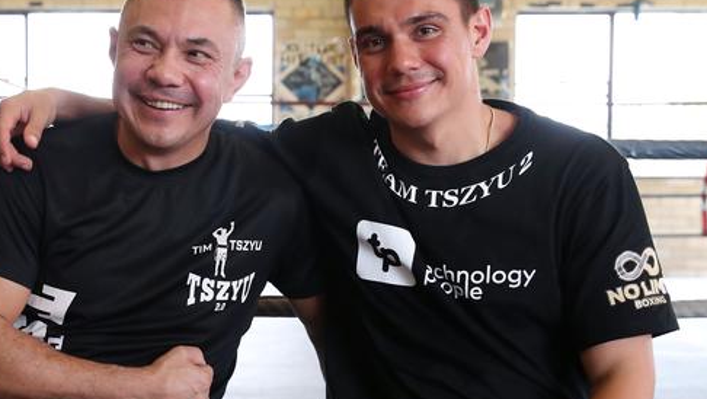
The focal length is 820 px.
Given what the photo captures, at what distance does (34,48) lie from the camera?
817cm

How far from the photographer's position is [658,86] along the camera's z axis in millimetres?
8084

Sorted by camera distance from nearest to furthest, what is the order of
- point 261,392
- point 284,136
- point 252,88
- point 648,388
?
point 648,388, point 284,136, point 261,392, point 252,88

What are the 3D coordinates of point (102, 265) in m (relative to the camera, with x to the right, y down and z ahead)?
(-0.35, 0.09, 1.12)

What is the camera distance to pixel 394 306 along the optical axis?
3.75ft

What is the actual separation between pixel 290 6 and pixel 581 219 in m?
7.36

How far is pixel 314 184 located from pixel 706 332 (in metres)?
2.95

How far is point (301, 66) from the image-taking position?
8.11 metres

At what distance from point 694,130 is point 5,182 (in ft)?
25.9

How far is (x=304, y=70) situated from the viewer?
319 inches

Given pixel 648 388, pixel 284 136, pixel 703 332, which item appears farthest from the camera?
pixel 703 332

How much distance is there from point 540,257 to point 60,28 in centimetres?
801

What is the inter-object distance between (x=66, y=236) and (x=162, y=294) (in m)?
0.15

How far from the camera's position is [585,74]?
810 cm

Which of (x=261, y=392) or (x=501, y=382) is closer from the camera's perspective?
(x=501, y=382)

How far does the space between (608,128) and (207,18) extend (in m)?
7.48

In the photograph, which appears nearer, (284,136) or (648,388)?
(648,388)

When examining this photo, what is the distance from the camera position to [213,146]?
122cm

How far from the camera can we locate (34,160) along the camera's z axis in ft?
3.68

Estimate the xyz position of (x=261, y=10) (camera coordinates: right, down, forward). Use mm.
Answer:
(-918, -1869, 8159)

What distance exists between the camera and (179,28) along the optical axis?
1.11 m

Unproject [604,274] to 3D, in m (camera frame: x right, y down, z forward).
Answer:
(0.32, 0.10, 1.06)
